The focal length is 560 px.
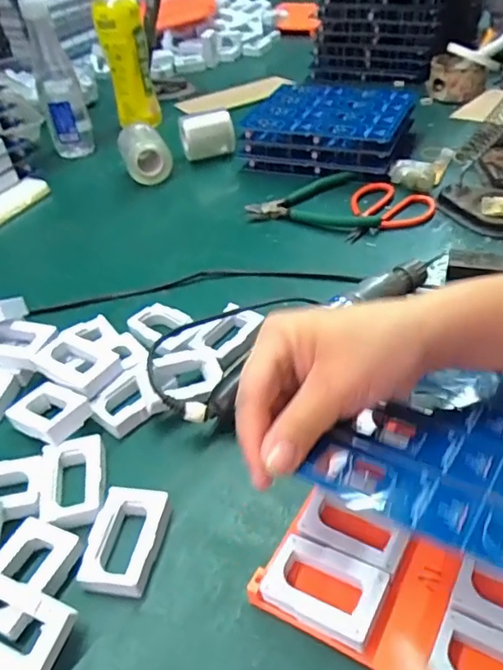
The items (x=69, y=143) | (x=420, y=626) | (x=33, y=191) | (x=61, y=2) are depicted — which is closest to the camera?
(x=420, y=626)

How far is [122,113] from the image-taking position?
87.0 cm

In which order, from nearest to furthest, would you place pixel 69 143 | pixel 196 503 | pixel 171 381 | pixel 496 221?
pixel 196 503 < pixel 171 381 < pixel 496 221 < pixel 69 143

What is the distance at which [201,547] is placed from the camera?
336mm

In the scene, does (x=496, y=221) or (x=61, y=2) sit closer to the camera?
(x=496, y=221)

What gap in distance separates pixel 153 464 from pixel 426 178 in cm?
45.0

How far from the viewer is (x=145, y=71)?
0.856 m

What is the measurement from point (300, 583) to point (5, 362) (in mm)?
290

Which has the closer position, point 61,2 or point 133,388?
point 133,388

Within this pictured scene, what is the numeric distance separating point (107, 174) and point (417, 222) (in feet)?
1.413

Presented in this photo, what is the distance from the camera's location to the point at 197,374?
0.437 meters

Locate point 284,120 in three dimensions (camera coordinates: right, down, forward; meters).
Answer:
(0.042, -0.270, 0.714)

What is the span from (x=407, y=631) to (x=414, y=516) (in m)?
0.084

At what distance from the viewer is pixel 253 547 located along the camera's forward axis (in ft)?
1.080

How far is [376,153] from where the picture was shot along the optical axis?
654mm

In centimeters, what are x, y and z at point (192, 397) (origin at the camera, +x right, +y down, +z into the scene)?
(-4.2, 4.5, 40.3)

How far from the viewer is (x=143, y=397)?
410 mm

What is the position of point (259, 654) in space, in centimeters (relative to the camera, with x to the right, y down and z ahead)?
(0.4, 16.4, 28.2)

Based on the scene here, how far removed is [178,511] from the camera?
359 millimetres

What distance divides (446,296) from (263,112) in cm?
54.4

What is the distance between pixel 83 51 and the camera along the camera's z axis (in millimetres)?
1185

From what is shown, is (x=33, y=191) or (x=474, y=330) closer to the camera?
(x=474, y=330)

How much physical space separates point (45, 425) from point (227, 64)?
3.215 feet
